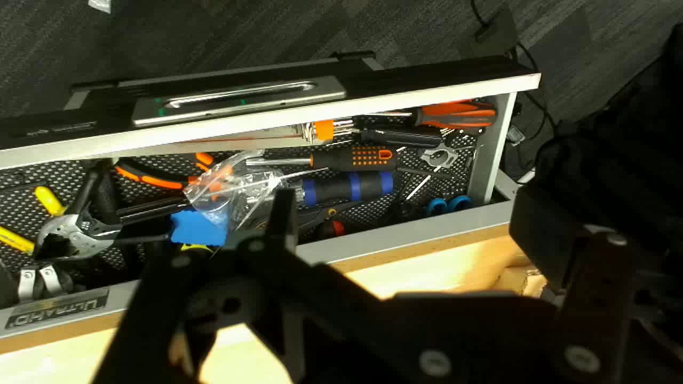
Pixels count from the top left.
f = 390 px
Next: the spot at (130, 169) or the spot at (247, 250), which is closer to the camera?

spot at (247, 250)

Is the spot at (386, 353) farther from the camera than the spot at (54, 239)? True or false?

false

Need depth of the spot at (343, 260) from the camera. (Unit: centimeters)

50.9

the depth at the spot at (384, 55) in centimeters?

125.7

Depth estimate for the spot at (179, 284), please. (Unit: centimeters)

9.5

Determine the distance from the spot at (343, 260) to the spot at (130, 169). (Unit: centimeters)

26.9

How far does the spot at (179, 284) sit from the spot at (54, 239) in centimeters?

41.6

